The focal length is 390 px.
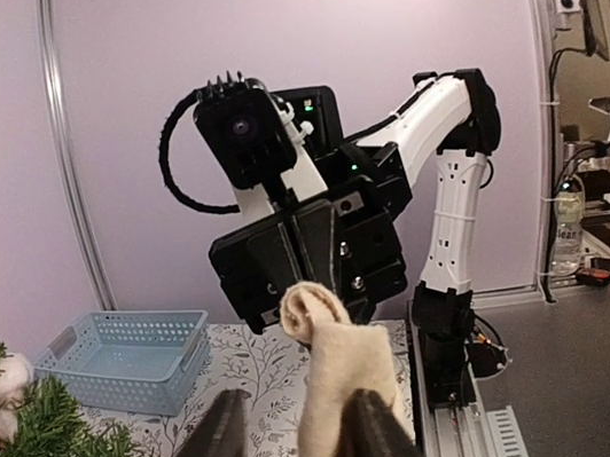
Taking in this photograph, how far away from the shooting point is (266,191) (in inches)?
8.05

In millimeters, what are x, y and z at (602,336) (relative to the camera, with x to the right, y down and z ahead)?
(522, 196, 534)

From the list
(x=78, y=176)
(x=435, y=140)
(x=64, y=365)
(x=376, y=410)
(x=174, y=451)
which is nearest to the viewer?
(x=376, y=410)

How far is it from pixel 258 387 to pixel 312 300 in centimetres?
53.2

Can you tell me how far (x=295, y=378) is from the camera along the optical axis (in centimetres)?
61.1

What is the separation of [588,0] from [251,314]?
2.076 feet

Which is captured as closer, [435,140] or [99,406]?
[435,140]

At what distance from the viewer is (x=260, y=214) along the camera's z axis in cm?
21.3

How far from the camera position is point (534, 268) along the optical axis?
72.5cm

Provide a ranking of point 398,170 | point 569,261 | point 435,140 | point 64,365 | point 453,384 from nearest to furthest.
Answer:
point 398,170, point 435,140, point 453,384, point 64,365, point 569,261

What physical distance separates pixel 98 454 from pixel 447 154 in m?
0.502

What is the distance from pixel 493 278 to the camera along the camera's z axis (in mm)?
750

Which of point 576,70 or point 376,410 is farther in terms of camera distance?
point 576,70

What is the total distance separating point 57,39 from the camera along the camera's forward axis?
2.364ft

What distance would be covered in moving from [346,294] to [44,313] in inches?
31.64

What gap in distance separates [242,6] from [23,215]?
2.040ft

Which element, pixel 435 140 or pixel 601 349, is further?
pixel 601 349

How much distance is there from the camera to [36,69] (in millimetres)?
692

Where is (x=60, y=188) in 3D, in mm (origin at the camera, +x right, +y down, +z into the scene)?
(-575, -89, 793)

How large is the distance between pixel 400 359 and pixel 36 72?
0.963 metres

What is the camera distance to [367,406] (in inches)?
3.30

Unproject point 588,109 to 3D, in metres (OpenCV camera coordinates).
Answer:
(0.537, -0.217, 0.579)

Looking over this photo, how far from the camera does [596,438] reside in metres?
0.358
